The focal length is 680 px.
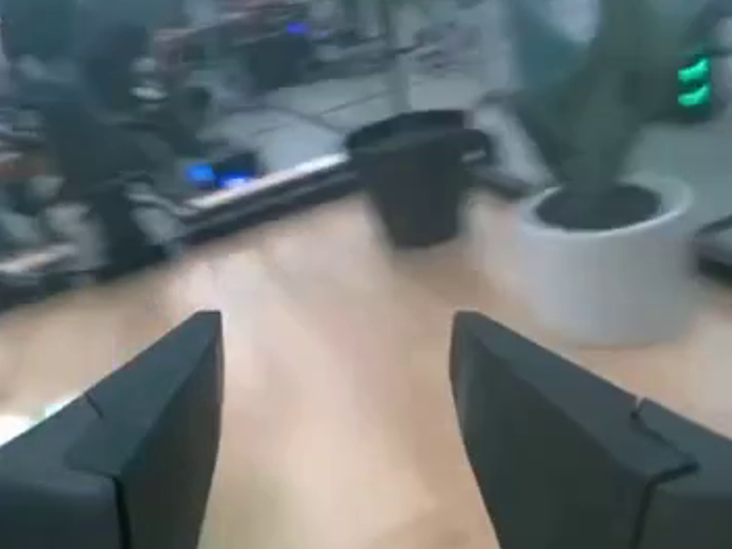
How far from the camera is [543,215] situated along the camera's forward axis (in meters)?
0.454

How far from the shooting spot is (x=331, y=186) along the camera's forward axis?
788mm

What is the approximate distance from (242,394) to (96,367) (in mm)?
158

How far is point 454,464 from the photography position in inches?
14.25

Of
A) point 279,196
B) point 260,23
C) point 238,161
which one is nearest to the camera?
point 279,196

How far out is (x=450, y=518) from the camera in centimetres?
33.0

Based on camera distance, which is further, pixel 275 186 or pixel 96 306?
pixel 275 186

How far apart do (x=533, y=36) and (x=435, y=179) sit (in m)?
0.196

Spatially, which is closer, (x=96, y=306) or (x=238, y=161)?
(x=96, y=306)

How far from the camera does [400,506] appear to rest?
0.343 m

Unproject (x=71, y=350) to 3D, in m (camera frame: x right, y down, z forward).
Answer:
(-0.262, 0.068, 0.577)

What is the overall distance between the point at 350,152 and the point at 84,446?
565 millimetres

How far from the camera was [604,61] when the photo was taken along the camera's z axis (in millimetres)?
350

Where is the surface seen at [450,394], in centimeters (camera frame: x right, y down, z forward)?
(4.9, 7.1, 41.7)

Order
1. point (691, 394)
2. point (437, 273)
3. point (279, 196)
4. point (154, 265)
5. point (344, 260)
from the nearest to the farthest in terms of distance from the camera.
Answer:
point (691, 394) → point (437, 273) → point (344, 260) → point (154, 265) → point (279, 196)

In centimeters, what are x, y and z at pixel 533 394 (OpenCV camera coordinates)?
(1.9, 1.4, 8.2)

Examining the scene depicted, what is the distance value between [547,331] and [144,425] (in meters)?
0.414

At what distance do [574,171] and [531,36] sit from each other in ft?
0.266

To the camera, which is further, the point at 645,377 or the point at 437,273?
the point at 437,273

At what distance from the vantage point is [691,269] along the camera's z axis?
42.5cm

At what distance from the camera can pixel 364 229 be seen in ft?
2.248

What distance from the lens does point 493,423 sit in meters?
0.094

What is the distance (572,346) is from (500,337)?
0.359 metres
